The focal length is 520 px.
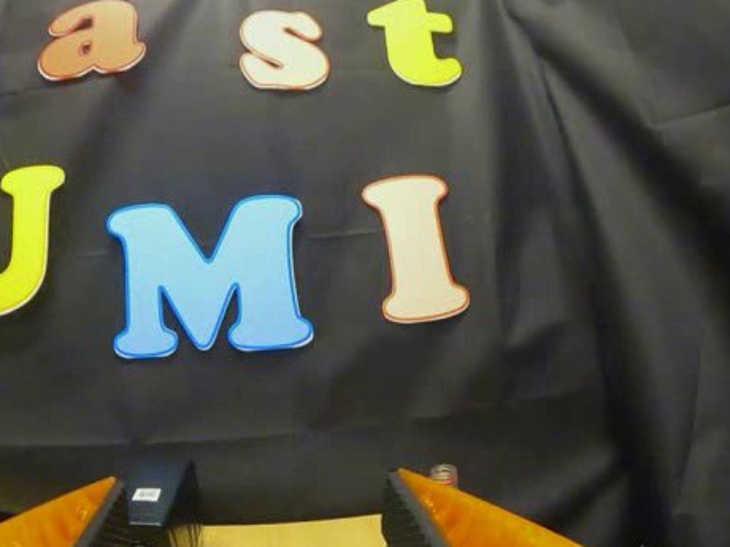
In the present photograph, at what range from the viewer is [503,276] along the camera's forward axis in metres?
0.939

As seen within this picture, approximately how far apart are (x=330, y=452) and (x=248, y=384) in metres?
0.193

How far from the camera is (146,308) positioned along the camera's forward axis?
795mm

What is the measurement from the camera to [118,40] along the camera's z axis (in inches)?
33.99

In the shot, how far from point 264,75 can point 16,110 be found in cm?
51.3

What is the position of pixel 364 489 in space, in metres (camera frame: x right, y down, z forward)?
(0.015, 0.416, 0.806)

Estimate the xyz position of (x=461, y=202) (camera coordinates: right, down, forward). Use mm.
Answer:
(185, -150, 947)

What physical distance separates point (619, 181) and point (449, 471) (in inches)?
27.69

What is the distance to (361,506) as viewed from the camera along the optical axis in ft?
2.617

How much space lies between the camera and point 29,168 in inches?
30.90

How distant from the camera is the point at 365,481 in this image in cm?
80.9

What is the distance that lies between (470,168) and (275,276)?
44.8cm

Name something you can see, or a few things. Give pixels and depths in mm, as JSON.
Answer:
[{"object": "oven", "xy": [161, 544], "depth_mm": 413}]

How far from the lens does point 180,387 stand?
2.581 ft

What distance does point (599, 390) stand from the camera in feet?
3.031
